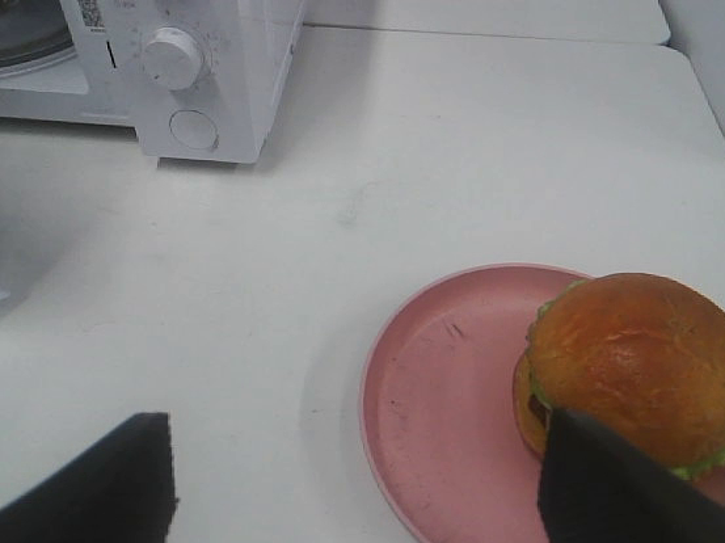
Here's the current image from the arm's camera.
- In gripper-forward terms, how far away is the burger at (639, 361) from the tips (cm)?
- 13.8 cm.
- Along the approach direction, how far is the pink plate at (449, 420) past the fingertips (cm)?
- 23.5 cm.
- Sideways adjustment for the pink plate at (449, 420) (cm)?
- Right: 6.0 cm.
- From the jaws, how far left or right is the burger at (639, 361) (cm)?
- Right: 11.9 cm.
